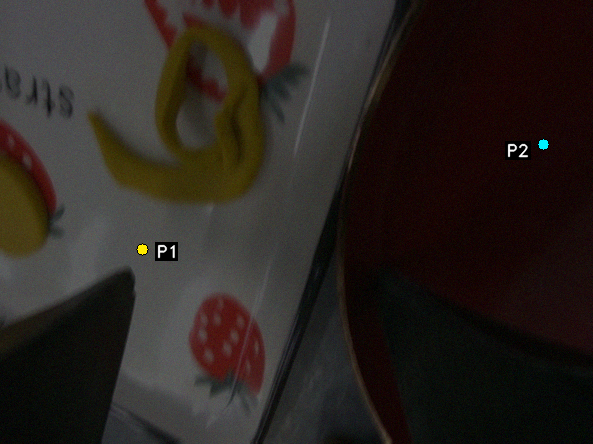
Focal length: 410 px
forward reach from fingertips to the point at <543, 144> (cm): 1.2
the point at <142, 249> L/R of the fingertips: left
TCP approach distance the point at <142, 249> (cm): 3.3
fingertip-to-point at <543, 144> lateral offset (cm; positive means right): +8.3
